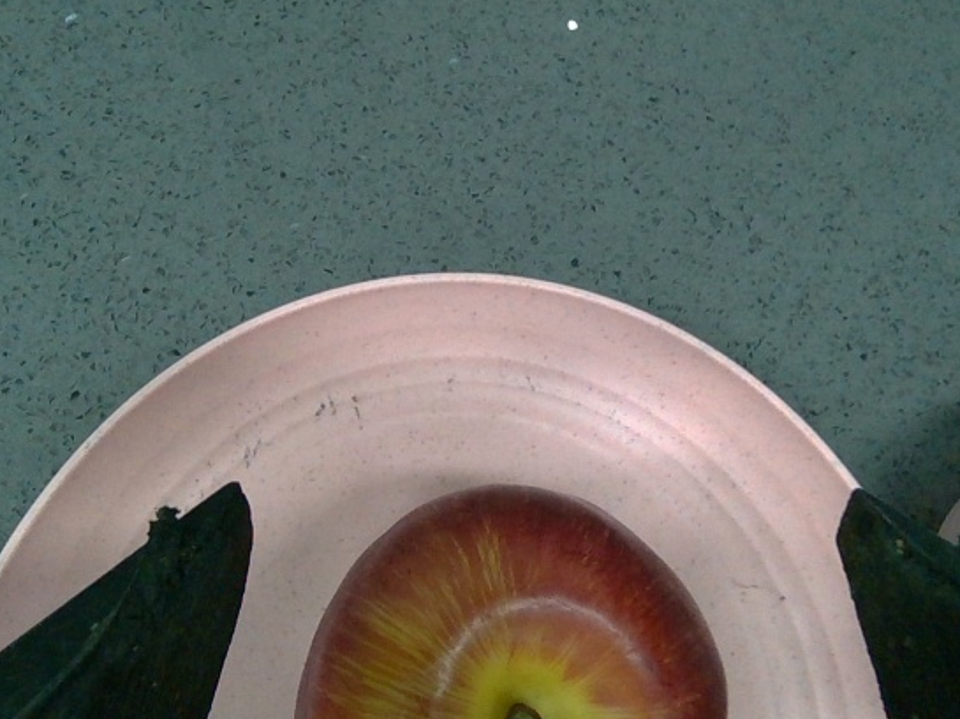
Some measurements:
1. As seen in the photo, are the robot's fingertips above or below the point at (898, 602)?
The robot's fingertips appear above the point at (898, 602) in the photo.
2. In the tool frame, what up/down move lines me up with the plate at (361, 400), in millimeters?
The gripper should go 31 mm down.
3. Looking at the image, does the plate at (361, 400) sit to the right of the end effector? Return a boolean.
False
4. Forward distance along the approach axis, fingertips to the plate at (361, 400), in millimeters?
That'd be 82 mm.
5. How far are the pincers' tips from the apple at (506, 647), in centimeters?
approx 2.3 cm
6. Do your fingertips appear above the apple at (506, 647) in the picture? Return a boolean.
True.
